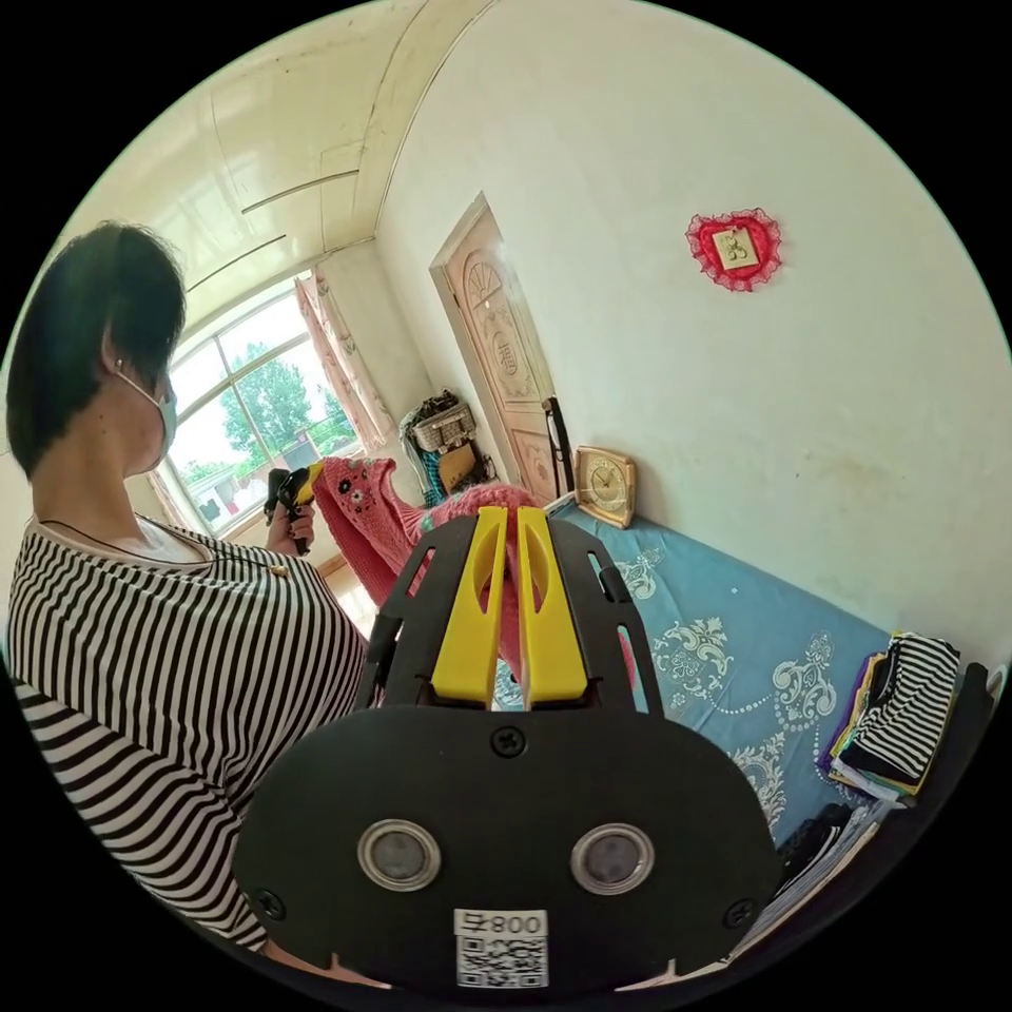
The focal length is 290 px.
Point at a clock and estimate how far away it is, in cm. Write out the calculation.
Pixel: (606, 480)
Opposite edges: (605, 449), (605, 522)
Apparent span = 522 − 449 = 73 px
Actual span ≈ 35.1 cm
Depth = focal length × actual span ÷ apparent span = 290 × 35.1 ÷ 73 = 139.4 cm
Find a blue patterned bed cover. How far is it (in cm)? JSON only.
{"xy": [764, 630], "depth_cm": 65.0}
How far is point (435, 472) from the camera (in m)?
2.73
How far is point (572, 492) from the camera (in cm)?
156.9
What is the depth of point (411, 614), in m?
0.07
